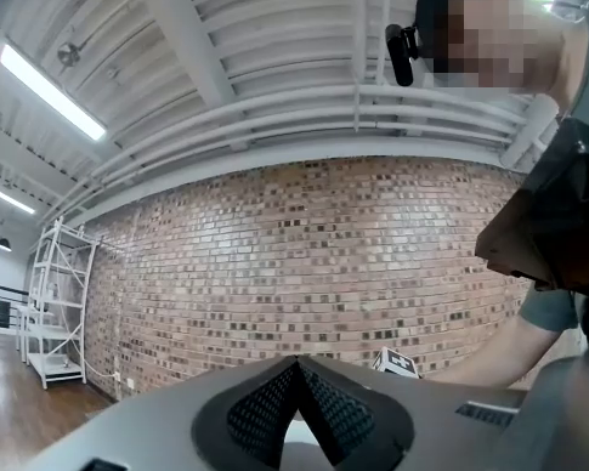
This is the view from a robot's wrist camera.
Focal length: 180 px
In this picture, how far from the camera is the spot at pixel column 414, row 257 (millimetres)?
1094 millimetres
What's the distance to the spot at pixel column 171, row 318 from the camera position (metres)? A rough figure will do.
1.22 metres
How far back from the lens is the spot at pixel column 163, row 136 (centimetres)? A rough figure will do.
157 centimetres
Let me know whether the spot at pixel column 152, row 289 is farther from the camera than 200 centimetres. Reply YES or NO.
NO
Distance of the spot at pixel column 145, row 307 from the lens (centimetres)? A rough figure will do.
130 centimetres
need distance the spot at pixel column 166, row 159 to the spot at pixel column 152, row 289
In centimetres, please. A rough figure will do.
135 centimetres
